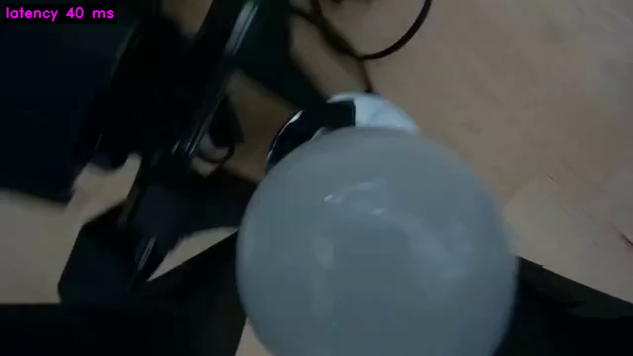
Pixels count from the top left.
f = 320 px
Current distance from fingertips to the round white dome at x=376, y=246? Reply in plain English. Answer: 4.3 centimeters, roughly.
